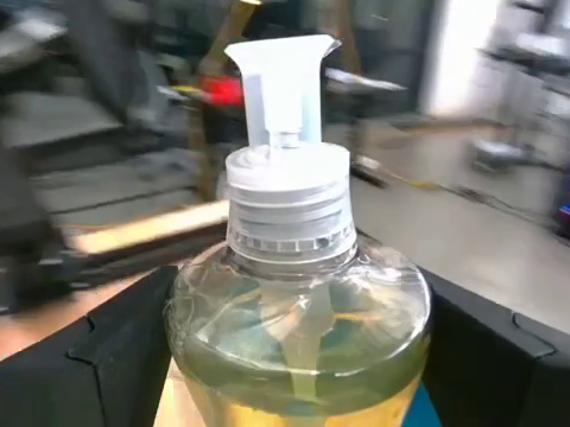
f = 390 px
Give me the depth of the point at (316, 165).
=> 3.2 in
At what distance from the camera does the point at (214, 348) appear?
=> 3.1 in
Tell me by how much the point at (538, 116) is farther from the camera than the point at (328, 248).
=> 127.6 in
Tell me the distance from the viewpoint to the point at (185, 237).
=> 27.6 in
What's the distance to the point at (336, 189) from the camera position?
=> 3.3 in
